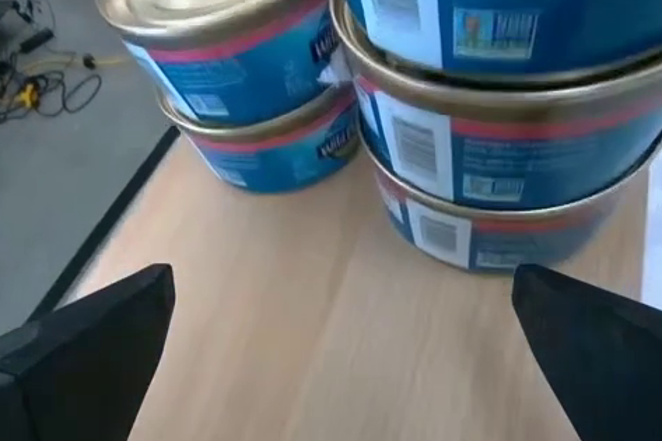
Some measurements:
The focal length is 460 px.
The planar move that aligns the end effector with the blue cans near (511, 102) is 3 cm right and 4 cm up.
